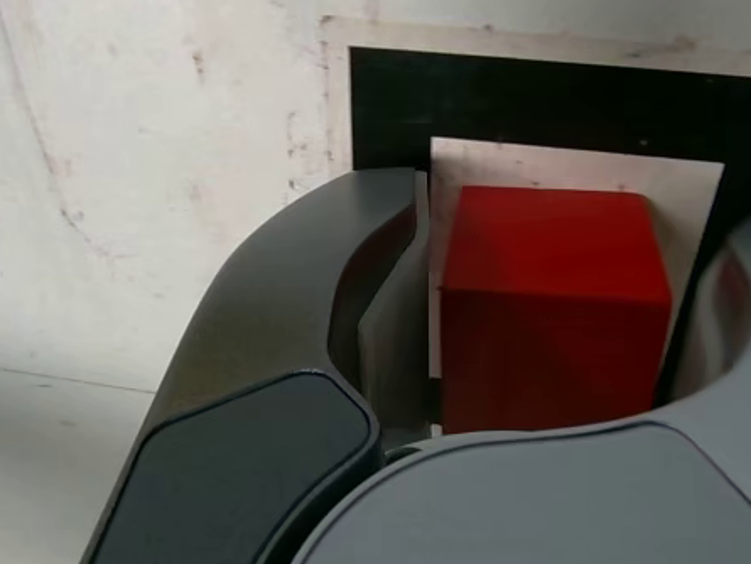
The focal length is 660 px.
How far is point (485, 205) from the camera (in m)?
0.140
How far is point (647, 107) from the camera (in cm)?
13.3
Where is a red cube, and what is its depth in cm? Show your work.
Location: (556, 296)
Endpoints: (441, 309), (669, 309)
Apparent size = 669 − 441 = 228 px
True size ≈ 3.8 cm
Depth = focal length × true size / apparent size = 660 × 3.8 / 228 = 11.0 cm
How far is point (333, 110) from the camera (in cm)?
14.4
